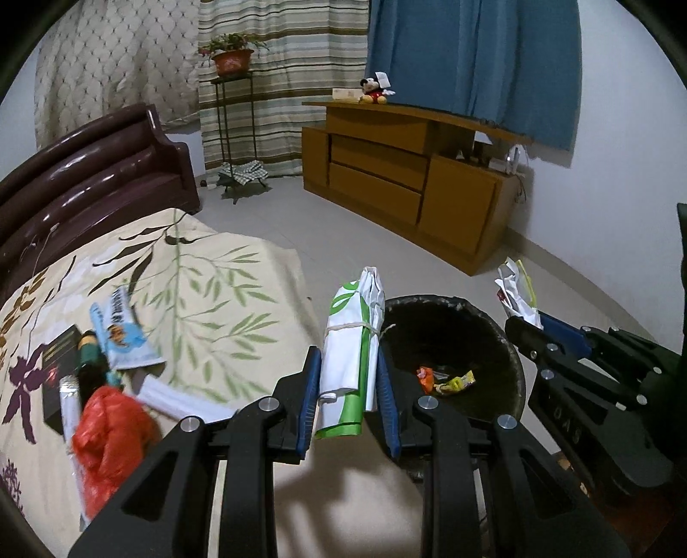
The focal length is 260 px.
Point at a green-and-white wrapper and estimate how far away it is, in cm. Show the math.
Position in the image: (351, 344)
Edges: (323, 350), (377, 355)
Size in the image = sqrt((377 - 323)**2 + (355 - 350)**2) = 54 px
Actual size ~ 2.3 cm
Depth = focal length * actual size / size in the image = 260 * 2.3 / 54 = 11.1 cm
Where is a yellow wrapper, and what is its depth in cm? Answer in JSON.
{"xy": [456, 384], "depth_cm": 33.3}
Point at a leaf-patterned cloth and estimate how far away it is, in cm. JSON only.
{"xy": [223, 304], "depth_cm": 19.5}
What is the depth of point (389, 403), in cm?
8.0
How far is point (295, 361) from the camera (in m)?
0.162
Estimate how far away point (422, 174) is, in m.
1.106
